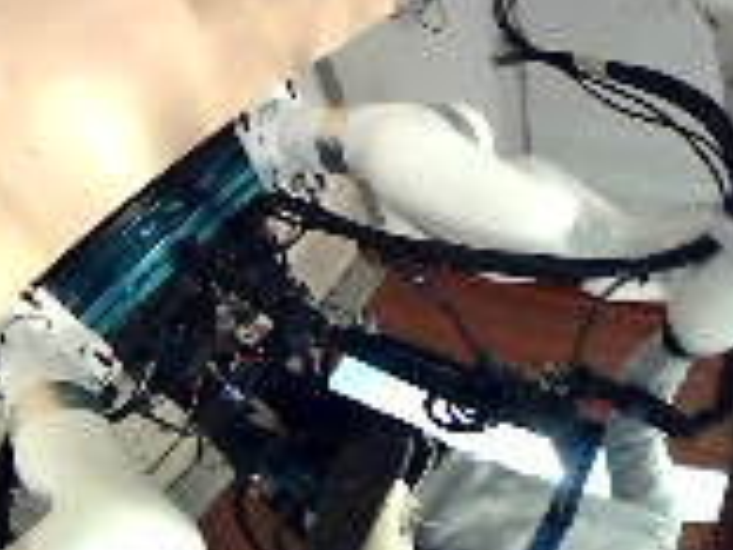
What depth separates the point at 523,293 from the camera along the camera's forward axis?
1545 mm

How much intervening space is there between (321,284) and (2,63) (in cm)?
167.3

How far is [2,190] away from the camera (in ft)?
0.692

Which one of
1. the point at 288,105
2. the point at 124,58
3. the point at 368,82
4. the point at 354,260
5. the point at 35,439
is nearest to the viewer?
the point at 35,439

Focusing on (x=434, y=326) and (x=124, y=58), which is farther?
(x=434, y=326)

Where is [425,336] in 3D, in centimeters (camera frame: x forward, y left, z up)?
(160.3, -25.8, -27.2)

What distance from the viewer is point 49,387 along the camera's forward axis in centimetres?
23.6

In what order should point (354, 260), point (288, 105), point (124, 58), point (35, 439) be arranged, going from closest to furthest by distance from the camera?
point (35, 439)
point (124, 58)
point (288, 105)
point (354, 260)

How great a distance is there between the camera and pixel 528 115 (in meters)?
1.085

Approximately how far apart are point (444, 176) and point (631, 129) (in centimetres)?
104.1

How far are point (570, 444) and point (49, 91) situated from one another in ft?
2.818

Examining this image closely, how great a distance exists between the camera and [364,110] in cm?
39.4

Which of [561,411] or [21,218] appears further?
[561,411]

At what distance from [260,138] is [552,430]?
687 mm

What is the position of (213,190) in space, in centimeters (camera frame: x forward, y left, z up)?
(45.3, 21.0, 11.1)

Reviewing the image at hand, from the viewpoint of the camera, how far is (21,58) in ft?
0.589

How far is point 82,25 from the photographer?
211 millimetres

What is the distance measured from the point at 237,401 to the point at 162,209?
17.42 inches

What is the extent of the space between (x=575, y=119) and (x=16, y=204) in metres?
1.355

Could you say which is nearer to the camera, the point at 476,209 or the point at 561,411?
the point at 476,209

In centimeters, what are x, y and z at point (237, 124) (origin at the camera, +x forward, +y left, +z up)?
(43.6, 17.7, 20.1)

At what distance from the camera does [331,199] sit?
1.665 m

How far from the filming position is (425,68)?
44.28 inches
